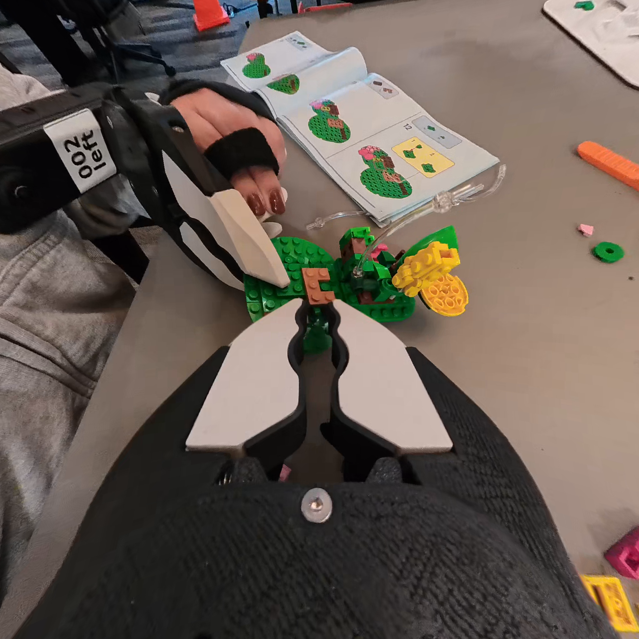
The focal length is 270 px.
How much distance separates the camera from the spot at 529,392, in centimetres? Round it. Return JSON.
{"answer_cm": 15}
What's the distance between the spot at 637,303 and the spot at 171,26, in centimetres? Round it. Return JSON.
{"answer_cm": 384}
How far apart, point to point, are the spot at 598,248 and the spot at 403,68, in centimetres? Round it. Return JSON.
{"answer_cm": 30}
